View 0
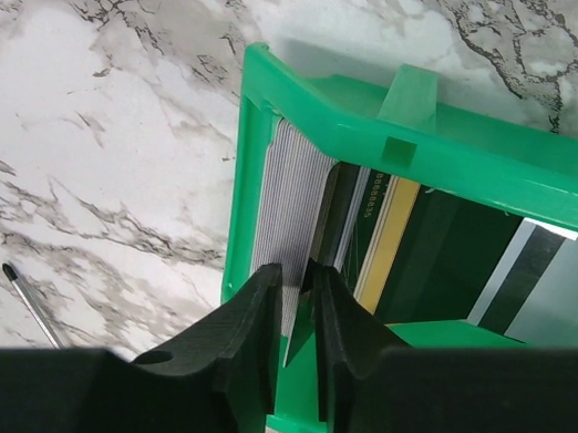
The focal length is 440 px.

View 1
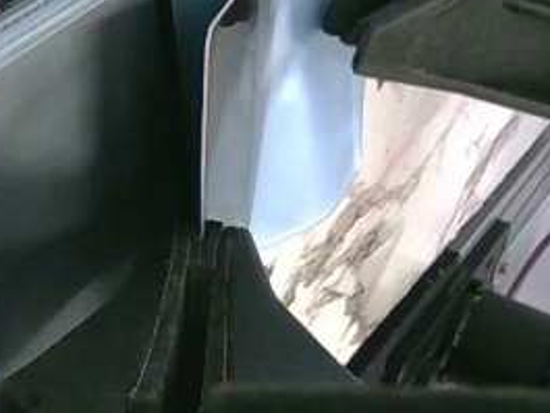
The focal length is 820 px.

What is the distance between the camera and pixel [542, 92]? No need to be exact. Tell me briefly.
Pixel [542, 92] is at a depth of 197 mm.
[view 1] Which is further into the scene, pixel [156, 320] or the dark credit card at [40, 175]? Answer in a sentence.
Of pixel [156, 320] and the dark credit card at [40, 175], the one farther from the camera is the dark credit card at [40, 175].
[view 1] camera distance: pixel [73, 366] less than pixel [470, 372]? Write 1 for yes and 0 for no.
1
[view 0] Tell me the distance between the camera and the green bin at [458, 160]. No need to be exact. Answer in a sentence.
From the lens, the green bin at [458, 160] is about 93 mm away.
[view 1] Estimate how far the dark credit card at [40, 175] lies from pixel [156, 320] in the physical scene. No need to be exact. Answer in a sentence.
The Euclidean distance from pixel [156, 320] to the dark credit card at [40, 175] measures 42 mm.
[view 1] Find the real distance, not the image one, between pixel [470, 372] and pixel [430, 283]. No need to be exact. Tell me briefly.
The distance of pixel [470, 372] from pixel [430, 283] is about 66 mm.
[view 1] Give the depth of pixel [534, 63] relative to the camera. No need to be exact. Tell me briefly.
Along the camera's viewing axis, pixel [534, 63] is 193 mm out.
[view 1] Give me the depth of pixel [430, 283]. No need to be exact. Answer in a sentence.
By my estimate, pixel [430, 283] is 460 mm from the camera.
